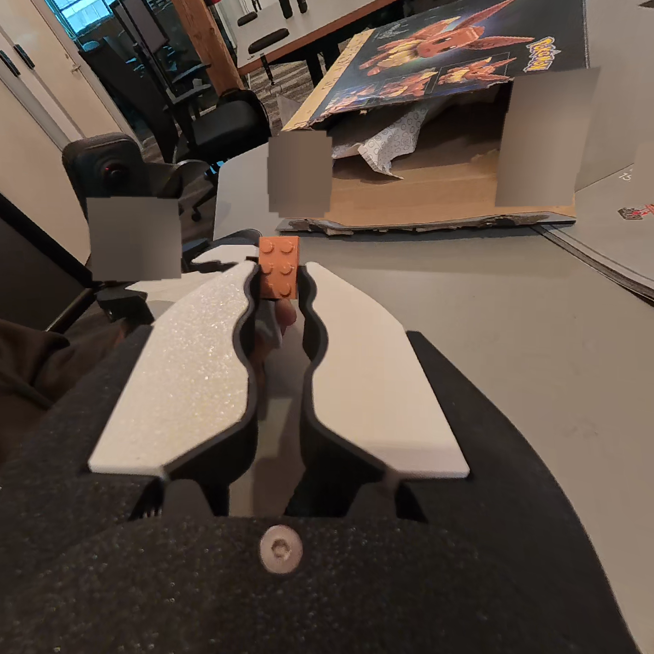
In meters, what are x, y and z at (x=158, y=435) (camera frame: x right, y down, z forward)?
(-0.032, 0.020, 0.068)

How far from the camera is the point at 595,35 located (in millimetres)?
445

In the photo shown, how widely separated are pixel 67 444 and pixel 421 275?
274 millimetres

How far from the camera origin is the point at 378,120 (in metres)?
0.392

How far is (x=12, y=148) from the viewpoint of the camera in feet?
6.505

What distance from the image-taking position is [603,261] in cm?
26.0

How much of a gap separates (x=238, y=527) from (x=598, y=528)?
0.194 meters

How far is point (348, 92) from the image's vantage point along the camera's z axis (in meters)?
0.382

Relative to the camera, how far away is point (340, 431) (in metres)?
0.073

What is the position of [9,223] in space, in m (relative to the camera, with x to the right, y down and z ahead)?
(-0.473, -0.154, 0.480)

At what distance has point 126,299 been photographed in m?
0.168

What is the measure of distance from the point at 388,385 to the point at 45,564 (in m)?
0.065

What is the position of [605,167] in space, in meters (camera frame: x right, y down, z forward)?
(0.216, -0.129, 0.314)

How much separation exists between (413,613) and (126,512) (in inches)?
1.65

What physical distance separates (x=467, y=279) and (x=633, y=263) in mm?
92

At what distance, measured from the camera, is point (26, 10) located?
2.448 metres

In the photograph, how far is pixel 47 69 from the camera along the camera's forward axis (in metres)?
2.488
